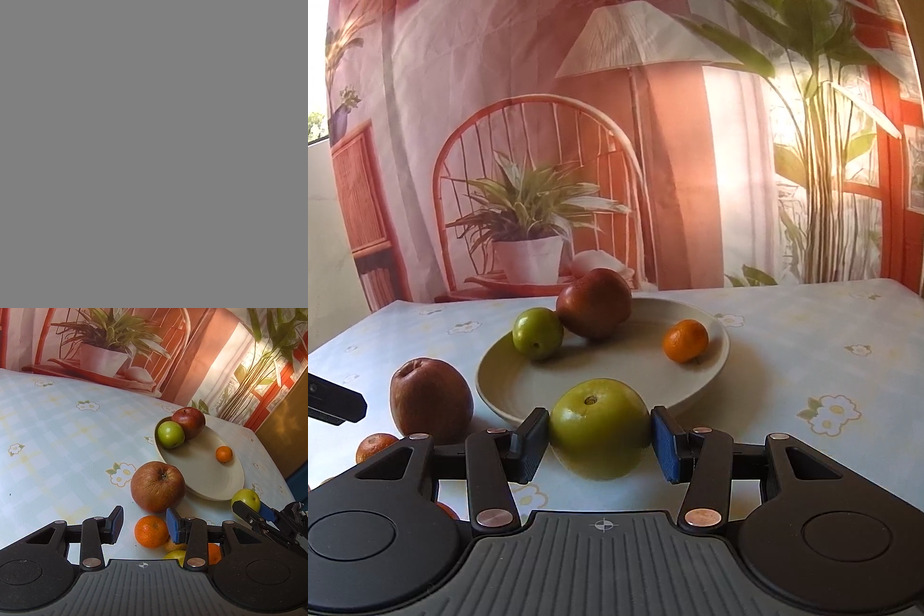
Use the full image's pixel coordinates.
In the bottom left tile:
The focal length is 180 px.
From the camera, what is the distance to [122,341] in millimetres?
395

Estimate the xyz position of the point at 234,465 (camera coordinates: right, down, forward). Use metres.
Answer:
(0.168, 0.006, 0.342)

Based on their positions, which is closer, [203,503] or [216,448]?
[203,503]

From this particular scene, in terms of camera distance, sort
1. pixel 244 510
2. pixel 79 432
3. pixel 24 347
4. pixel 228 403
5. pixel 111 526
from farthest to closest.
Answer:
pixel 228 403 → pixel 24 347 → pixel 79 432 → pixel 244 510 → pixel 111 526

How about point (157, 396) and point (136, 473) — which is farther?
point (157, 396)

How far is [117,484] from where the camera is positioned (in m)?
0.23

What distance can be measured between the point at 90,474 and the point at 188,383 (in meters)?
0.47

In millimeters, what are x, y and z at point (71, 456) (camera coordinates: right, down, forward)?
(-113, -9, 224)

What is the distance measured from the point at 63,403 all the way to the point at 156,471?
0.756ft

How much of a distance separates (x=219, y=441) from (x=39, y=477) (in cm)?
34.5

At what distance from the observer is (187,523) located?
0.11 meters

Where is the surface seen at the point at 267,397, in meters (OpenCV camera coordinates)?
(0.471, -0.267, 0.588)

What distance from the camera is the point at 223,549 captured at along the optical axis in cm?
7.9

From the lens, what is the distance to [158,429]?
0.29 metres

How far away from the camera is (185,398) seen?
23.12 inches

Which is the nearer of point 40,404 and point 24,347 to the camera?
point 40,404

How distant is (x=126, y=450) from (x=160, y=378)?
34.2cm

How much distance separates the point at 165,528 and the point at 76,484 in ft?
0.39

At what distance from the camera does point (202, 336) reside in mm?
404

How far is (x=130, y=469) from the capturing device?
0.25m

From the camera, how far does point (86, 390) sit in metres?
0.34

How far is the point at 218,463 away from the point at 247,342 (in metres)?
0.43

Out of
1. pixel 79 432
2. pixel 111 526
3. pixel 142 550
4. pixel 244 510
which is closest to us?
pixel 111 526
